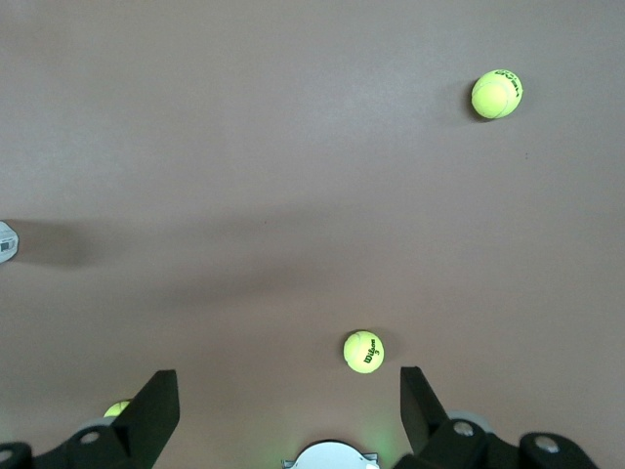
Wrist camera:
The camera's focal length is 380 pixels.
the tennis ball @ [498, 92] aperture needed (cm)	7
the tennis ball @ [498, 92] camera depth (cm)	52
